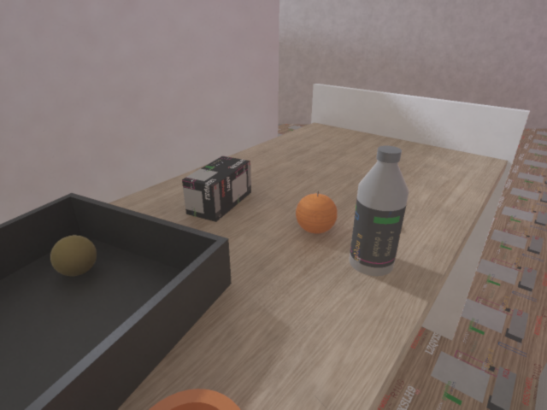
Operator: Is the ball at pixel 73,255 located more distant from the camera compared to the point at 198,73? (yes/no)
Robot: No.
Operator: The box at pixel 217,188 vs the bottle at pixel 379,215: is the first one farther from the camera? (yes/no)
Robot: Yes.
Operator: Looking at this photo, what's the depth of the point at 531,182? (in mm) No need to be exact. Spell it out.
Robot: Two thousand four hundred two millimetres.
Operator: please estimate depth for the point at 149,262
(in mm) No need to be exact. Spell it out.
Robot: Five hundred thirty-nine millimetres.
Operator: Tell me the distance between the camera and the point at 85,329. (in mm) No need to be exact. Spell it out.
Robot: Four hundred twenty-five millimetres.
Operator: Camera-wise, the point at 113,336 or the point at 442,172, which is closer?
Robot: The point at 113,336.
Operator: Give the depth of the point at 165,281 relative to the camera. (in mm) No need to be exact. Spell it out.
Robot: Five hundred two millimetres.
